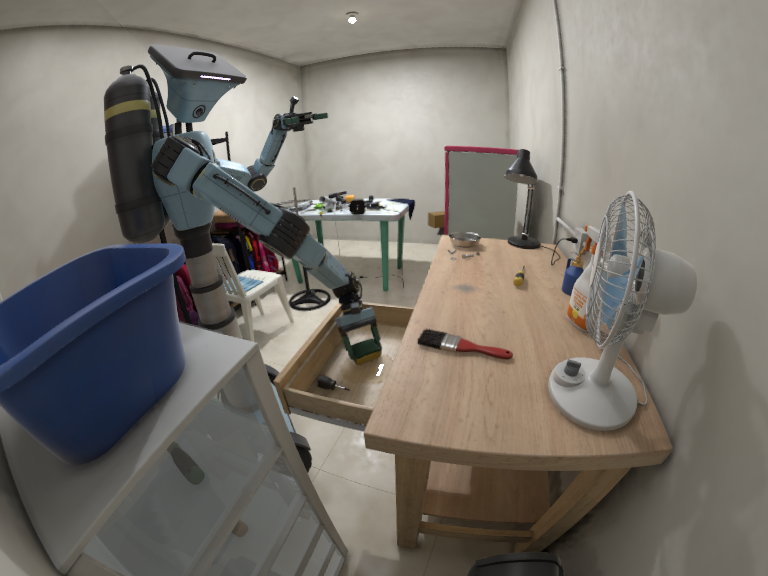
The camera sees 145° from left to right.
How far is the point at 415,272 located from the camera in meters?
3.15

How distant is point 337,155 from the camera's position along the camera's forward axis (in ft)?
12.46

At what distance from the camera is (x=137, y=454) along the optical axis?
0.20 meters

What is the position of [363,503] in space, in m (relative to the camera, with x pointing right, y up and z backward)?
(-0.085, -0.891, -1.035)

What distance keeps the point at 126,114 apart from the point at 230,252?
193.3 cm

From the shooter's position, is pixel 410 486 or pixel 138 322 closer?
pixel 138 322

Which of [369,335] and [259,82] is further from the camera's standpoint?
[259,82]

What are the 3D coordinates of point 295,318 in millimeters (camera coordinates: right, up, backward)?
(-725, -250, -2407)

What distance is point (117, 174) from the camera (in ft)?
1.74

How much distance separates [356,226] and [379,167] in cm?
89.8

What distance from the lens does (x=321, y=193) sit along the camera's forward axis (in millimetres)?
4106

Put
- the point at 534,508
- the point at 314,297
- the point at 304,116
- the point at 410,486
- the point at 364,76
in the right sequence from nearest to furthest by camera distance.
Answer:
1. the point at 410,486
2. the point at 534,508
3. the point at 304,116
4. the point at 314,297
5. the point at 364,76

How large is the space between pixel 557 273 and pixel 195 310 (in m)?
2.35

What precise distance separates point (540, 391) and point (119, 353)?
67.1 centimetres

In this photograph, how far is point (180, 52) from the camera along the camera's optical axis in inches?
20.61

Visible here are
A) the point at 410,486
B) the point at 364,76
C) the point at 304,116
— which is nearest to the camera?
the point at 410,486

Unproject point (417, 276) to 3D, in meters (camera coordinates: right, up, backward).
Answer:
(0.339, 0.116, -3.060)

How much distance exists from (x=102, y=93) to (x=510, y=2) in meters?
3.11

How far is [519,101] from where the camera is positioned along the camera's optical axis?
224.7 centimetres

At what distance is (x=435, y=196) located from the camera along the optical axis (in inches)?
145.78

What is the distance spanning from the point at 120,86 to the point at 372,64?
11.767 ft

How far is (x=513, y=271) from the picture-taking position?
3.494ft
